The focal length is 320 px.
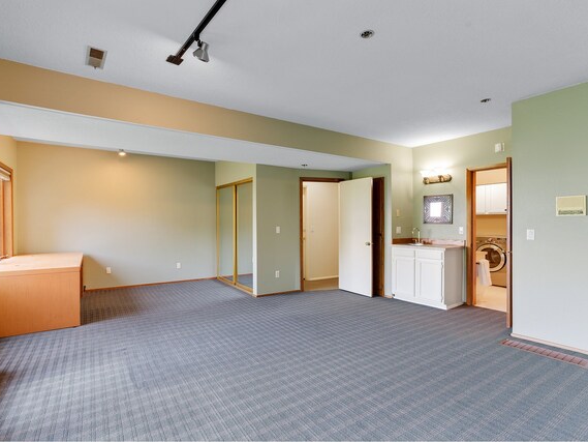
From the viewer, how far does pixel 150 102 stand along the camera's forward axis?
10.5 feet

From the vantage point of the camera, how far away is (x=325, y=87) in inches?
126

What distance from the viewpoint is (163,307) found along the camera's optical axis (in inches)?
187

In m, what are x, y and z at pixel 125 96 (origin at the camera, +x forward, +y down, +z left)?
(3.08, -1.22, 1.65)

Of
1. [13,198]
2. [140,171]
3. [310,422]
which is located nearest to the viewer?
[310,422]

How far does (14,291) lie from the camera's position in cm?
354

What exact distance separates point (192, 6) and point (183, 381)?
271cm

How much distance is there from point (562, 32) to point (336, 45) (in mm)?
1578

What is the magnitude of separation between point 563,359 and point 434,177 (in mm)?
3099

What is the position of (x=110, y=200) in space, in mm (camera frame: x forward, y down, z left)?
(5943, -391, 3489)

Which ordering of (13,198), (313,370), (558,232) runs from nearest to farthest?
(313,370) → (558,232) → (13,198)

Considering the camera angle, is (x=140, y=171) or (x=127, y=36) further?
(x=140, y=171)

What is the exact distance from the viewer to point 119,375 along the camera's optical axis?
265 centimetres

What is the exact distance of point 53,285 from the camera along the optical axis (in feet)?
12.2

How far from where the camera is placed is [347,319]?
4.26m

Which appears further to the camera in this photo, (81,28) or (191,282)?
(191,282)

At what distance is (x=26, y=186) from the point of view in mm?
5228

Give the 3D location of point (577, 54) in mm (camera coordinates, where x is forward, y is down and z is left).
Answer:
(2670, -1334, -2266)

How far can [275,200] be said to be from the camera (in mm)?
5710

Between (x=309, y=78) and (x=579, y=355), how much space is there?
3647mm

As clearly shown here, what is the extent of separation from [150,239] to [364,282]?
4.23 metres

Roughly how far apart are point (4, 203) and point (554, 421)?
679 cm

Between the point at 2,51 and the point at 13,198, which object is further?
the point at 13,198
